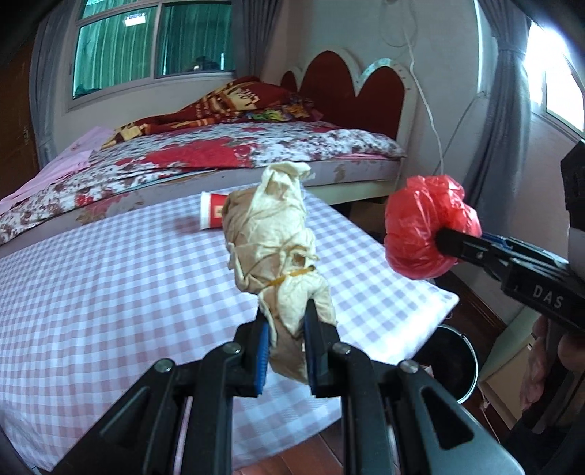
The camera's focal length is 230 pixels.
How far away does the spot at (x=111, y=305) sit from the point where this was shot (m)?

about 0.246 meters

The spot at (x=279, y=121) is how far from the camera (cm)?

about 126.4 centimeters

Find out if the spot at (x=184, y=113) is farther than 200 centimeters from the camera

no

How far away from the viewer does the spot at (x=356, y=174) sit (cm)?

about 87.0 centimeters

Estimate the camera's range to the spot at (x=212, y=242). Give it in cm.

about 37.5 centimeters

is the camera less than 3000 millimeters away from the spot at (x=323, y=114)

yes

